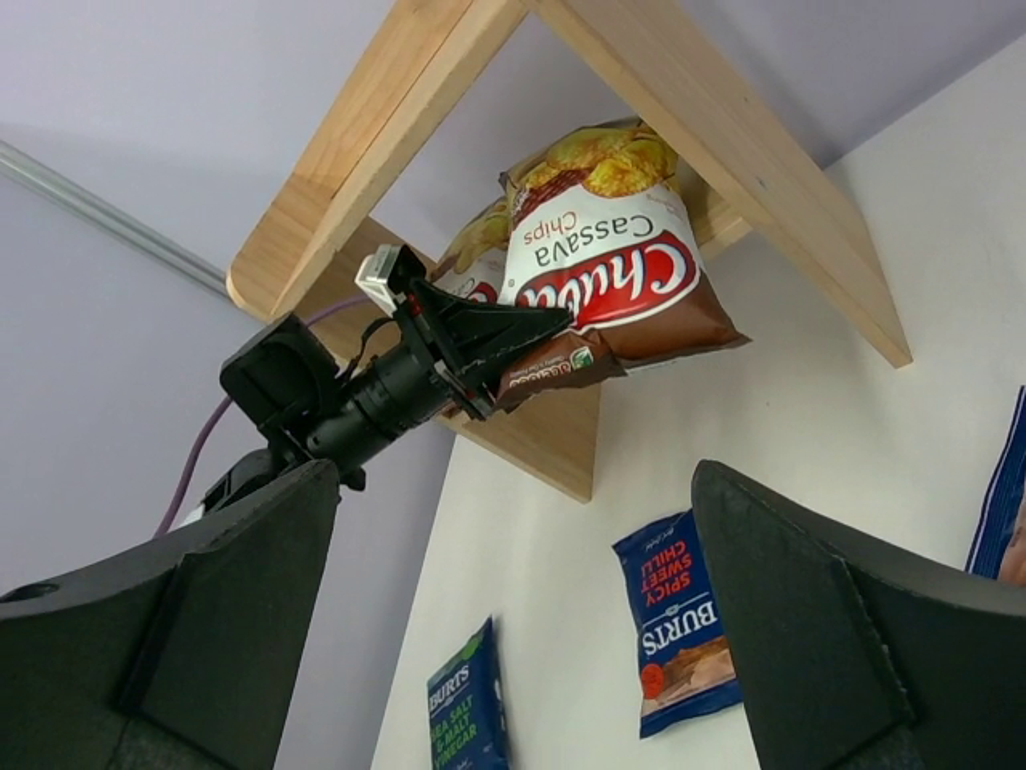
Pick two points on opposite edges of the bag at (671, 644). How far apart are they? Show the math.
Actual size ~ 18.7 cm
Endpoints: (641, 530), (691, 718)
Size in pixels = sqrt((691 - 641)**2 + (718 - 530)**2) = 195 px
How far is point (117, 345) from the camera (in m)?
0.921
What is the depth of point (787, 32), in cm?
65.6
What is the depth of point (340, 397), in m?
0.449
